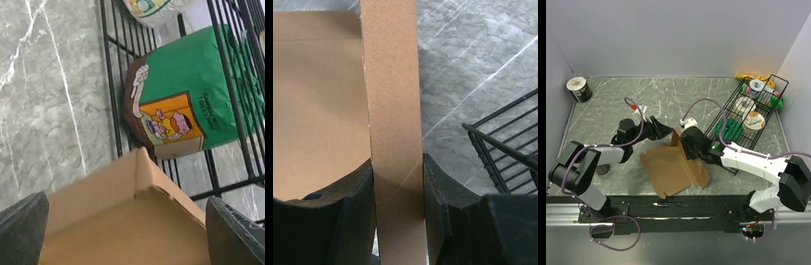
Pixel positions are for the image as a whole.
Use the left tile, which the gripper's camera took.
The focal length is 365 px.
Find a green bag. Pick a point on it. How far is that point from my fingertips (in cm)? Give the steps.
Where the fingertips would meet: at (124, 203), depth ≈ 14.9 cm
Green bag: at (196, 102), depth ≈ 33.3 cm
Forward = object depth - fingertip depth = 33.3 - 14.9 = 18.4 cm
Right of the fingertips ≈ 5.8 cm
Down from the fingertips ≈ -7.0 cm
Distance = √(forward² + right² + down²) = √(18.4² + 5.8² + (-7.0)²) = 20.5 cm
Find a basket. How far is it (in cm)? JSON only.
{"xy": [112, 74], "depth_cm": 41.6}
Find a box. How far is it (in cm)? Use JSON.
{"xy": [122, 251], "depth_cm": 20.7}
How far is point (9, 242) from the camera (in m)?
0.109
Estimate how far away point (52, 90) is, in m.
0.333
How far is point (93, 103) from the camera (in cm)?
37.3
